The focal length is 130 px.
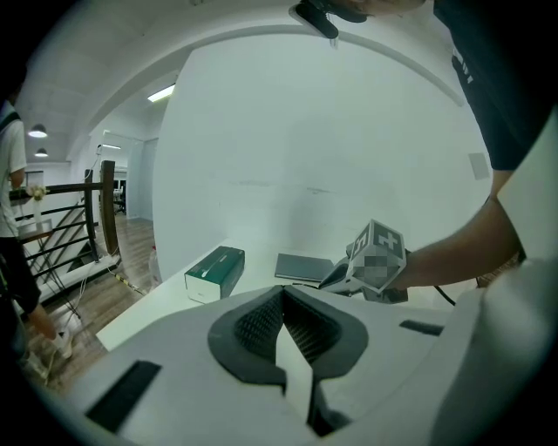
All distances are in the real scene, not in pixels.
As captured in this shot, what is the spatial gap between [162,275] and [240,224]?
84.3 cm

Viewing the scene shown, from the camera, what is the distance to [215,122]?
1.810ft

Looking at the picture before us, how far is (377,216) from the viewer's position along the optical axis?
1.836ft

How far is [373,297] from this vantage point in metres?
0.173

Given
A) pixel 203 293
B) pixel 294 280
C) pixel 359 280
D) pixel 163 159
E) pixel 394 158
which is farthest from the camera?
pixel 163 159

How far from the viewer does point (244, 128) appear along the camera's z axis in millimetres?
548

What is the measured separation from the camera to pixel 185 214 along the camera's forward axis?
659mm

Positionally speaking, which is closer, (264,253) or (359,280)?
(359,280)

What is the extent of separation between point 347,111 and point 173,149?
966mm

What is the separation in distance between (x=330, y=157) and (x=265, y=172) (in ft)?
0.996

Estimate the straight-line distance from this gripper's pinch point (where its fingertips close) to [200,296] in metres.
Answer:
0.239

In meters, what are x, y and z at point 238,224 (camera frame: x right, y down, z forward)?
(-0.208, 0.013, 0.633)

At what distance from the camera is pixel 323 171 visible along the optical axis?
55.2cm

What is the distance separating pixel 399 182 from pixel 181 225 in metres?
1.216

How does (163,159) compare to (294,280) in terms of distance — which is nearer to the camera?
(294,280)

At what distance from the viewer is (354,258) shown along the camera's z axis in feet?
0.620

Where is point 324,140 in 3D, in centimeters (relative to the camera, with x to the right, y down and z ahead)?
(20.0, -36.8, 52.7)

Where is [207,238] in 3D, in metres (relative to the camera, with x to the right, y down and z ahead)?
(-0.398, 0.091, 0.668)

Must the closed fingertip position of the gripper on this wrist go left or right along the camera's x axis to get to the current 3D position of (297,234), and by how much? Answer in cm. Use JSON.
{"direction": "right", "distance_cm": 7.2}

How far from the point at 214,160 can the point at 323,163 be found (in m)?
0.522

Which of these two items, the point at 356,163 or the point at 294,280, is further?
the point at 356,163

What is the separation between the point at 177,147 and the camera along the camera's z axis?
59.3 centimetres

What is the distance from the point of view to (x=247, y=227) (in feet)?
2.072

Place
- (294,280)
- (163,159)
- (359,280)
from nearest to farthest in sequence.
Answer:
(359,280), (294,280), (163,159)

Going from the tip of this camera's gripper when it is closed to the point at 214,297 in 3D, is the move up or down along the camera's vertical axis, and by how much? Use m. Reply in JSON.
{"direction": "down", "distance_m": 0.099}

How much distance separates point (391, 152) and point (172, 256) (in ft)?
4.700

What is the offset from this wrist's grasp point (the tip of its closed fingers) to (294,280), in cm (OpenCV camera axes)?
(3.4, 12.7, 27.0)
